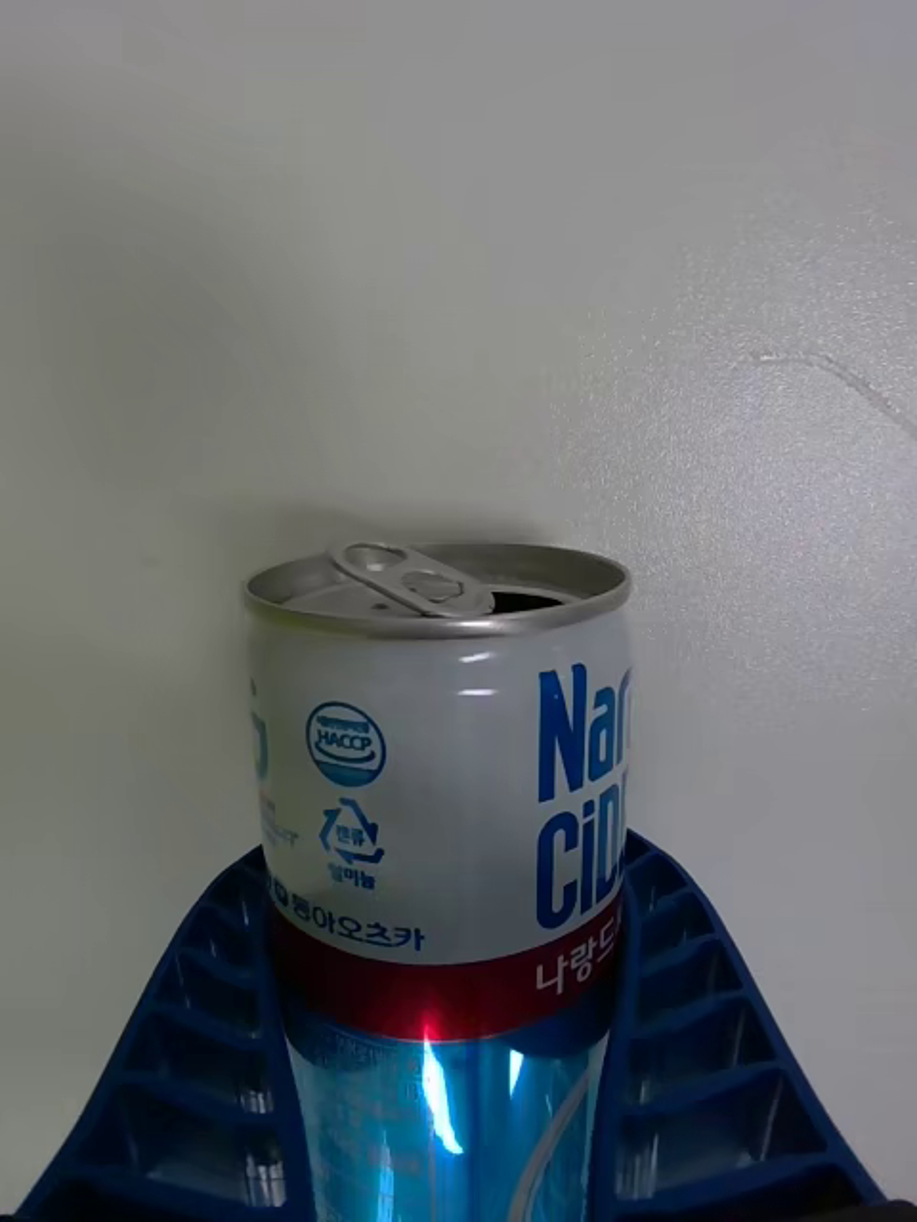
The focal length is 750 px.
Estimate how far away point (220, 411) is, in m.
0.127
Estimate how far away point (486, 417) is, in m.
0.124
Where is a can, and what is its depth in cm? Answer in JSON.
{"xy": [444, 787], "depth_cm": 8.3}
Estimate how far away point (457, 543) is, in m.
0.126
